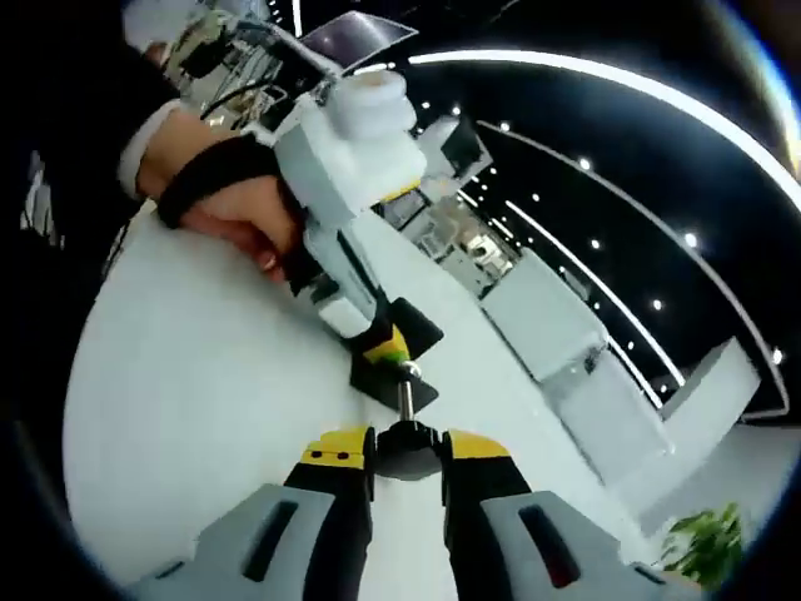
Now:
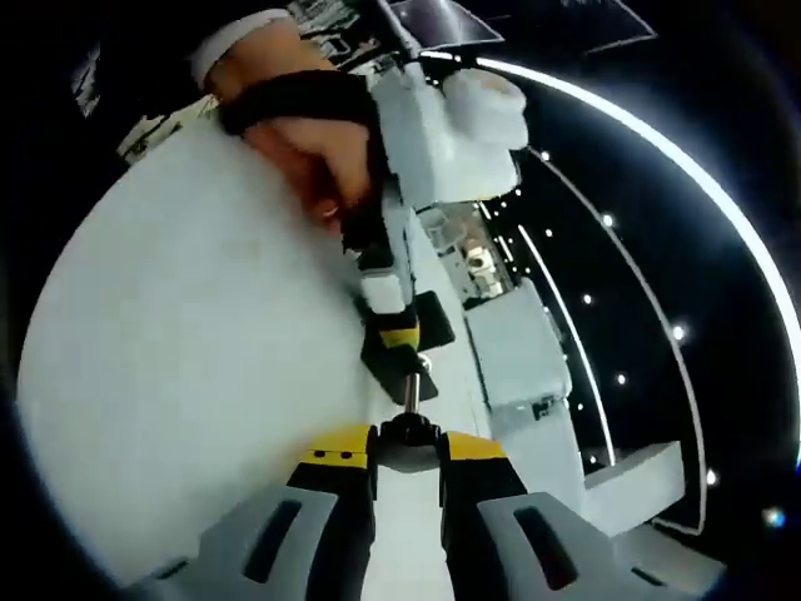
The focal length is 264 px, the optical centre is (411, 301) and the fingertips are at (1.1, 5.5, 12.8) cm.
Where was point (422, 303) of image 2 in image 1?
[396, 312]
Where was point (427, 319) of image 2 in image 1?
[407, 326]
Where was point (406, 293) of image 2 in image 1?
[366, 310]
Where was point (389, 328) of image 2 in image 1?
[370, 347]
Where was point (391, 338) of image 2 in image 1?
[374, 355]
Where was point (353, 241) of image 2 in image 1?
[298, 280]
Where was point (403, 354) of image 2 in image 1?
[387, 367]
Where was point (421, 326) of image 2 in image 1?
[403, 334]
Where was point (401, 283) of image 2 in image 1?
[355, 303]
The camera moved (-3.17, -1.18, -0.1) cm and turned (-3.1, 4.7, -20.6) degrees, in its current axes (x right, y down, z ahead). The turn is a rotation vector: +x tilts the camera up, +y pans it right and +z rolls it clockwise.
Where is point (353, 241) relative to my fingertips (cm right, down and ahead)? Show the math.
In image 1: (298, 280)
Lens distortion: small
Corrected for the turn = (298, 280) rotated by (3.1, -4.7, 20.6) degrees = (289, 220)
Shift in x = 289 − 353 = -64 px
Pixels from centre = 289 − 411 = -122 px
Depth = (focal length × move right − pixels from centre × move ahead) / shift = (264 × (-3.17) − (-122) × (-0.1)) / (-64) = (-836.88 − 12.2) / (-64) = -849.08 / (-64) = 13.3 cm
Right of the camera = (x − centre x) × depth / focal length = (353 − 411) × 13.3 / 264 = -2.9 cm
Down from the camera = (y − centre y) × depth / focal length = (241 − 301) × 13.3 / 264 = -3.0 cm
Offset = (right, down, depth) − fingertips = (-2.9, -3.0, 13.3) − (1.1, 5.5, 12.8) = (-4.0, -8.5, 0.5) cm
Between the fingers? no
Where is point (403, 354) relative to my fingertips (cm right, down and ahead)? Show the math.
In image 1: (387, 367)
Lens distortion: small
Corrected for the turn = (387, 367) rotated by (3.1, -4.7, 20.6) degrees = (346, 337)
Shift in x = 346 − 403 = -57 px
Pixels from centre = 346 − 411 = -65 px
Depth = (focal length × move right − pixels from centre × move ahead) / shift = (264 × (-3.17) − (-65) × (-0.1)) / (-57) = (-836.88 − 6.5) / (-57) = -843.38 / (-57) = 14.8 cm
Right of the camera = (x − centre x) × depth / focal length = (403 − 411) × 14.8 / 264 = -0.4 cm
Down from the camera = (y − centre y) × depth / focal length = (354 − 301) × 14.8 / 264 = 3.0 cm
Offset = (right, down, depth) − fingertips = (-0.4, 3.0, 14.8) − (1.1, 5.5, 12.8) = (-1.5, -2.5, 2.0) cm
Between the fingers? no
